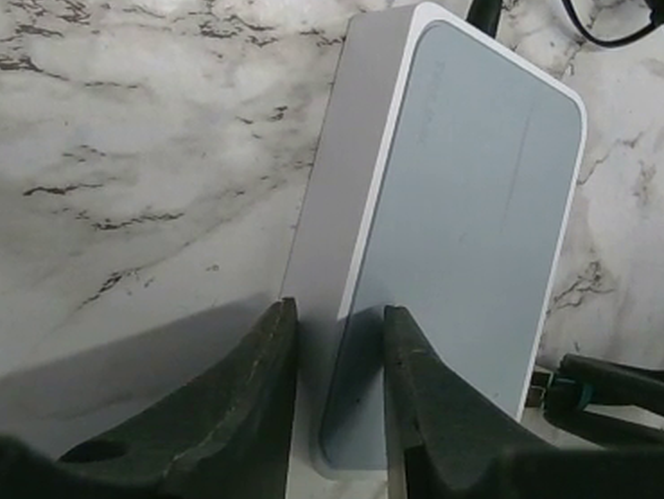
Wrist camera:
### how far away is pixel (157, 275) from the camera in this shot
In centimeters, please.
14.3

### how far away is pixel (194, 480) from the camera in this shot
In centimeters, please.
6.7

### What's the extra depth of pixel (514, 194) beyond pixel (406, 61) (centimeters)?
2.6

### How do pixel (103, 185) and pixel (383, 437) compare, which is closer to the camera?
pixel (103, 185)

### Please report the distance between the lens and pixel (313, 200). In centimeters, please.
15.8

